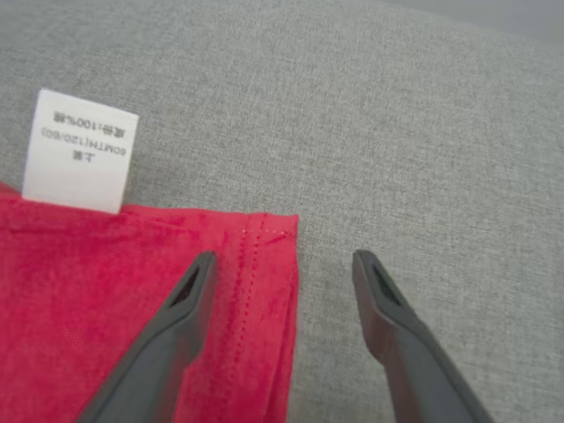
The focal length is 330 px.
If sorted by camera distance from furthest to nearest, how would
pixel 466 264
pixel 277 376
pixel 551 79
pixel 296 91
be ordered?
pixel 551 79 → pixel 296 91 → pixel 466 264 → pixel 277 376

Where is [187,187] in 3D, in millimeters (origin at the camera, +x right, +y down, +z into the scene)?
(-36, -9, 127)

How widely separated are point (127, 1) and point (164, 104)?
0.271ft

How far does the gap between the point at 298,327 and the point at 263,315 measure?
13mm

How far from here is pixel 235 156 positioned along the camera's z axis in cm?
13.6

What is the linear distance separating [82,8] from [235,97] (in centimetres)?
10.2

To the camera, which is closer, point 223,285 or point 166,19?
point 223,285

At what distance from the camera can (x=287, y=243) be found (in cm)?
11.8

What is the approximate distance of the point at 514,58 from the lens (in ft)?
0.63

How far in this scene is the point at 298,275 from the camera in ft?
0.38

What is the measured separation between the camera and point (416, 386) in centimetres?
6.1

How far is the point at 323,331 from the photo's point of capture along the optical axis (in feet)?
0.35

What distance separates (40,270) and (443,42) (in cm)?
22.2

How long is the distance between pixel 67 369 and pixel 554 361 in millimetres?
161

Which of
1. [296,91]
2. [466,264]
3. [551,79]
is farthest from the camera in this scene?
[551,79]

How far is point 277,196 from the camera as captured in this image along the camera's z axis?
0.423 feet

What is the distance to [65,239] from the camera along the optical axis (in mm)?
112

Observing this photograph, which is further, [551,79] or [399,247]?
[551,79]

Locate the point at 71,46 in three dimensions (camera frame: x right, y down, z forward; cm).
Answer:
(-10.0, -7.9, 16.0)

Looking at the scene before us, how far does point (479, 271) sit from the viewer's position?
123 millimetres

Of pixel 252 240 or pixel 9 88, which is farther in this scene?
pixel 9 88

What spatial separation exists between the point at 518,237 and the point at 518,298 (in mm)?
26

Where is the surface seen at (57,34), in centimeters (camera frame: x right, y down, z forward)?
(-11.0, -8.7, 16.3)
